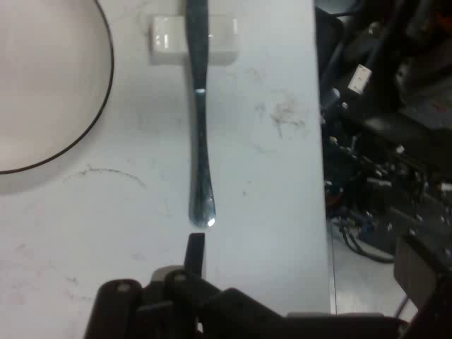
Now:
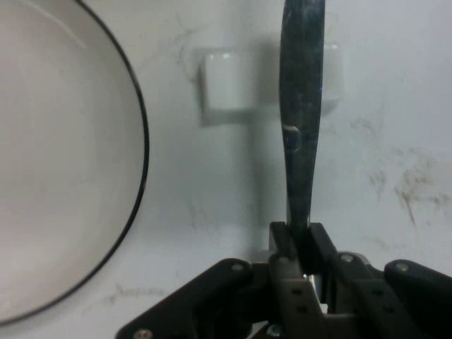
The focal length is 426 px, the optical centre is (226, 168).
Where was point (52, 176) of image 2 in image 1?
[49, 89]
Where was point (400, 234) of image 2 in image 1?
[272, 143]
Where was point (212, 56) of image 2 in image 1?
[157, 18]
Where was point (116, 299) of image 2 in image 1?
[87, 173]
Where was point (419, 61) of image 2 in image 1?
[290, 35]
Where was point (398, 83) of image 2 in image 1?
[276, 48]
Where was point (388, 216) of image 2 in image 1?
[265, 131]
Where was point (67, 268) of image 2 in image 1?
[56, 147]
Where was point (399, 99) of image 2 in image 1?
[276, 58]
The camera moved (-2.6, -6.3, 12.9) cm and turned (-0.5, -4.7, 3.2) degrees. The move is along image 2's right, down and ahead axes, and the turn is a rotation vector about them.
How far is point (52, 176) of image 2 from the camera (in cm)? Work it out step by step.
Match in image 1: (49, 89)
Lens distortion: small
Corrected for the turn = (49, 89) rotated by (0.5, 4.7, -3.2) degrees = (84, 96)
Disparity in y = 96 − 176 = -80 px
Pixels from centre = 96 − 168 = -72 px
Depth = (focal length × move down − pixels from centre × move ahead) ÷ disparity = (426 × (-6.3) − (-72) × 12.9) ÷ (-80) = (-2683.8 − (-928.8)) ÷ (-80) = -1755 ÷ (-80) = 21.9 cm
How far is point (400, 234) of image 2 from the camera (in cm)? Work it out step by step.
Match in image 1: (272, 143)
Lens distortion: small
Corrected for the turn = (272, 143) rotated by (0.5, 4.7, -3.2) degrees = (306, 135)
Disparity in y = 135 − 234 = -99 px
Pixels from centre = 135 − 168 = -33 px
Depth = (focal length × move down − pixels from centre × move ahead) ÷ disparity = (426 × (-6.3) − (-33) × 12.9) ÷ (-99) = (-2683.8 − (-425.7)) ÷ (-99) = -2258.1 ÷ (-99) = 22.8 cm
